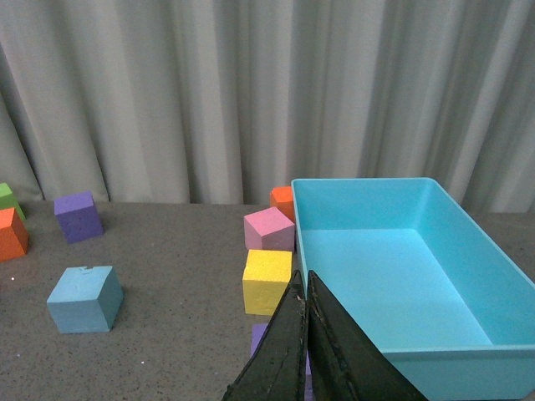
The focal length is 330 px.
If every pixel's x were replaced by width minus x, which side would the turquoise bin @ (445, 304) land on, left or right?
left
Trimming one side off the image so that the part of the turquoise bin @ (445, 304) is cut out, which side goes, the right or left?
right
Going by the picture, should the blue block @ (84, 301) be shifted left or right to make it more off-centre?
left
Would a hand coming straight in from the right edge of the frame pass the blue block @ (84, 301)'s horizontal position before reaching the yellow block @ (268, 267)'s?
no
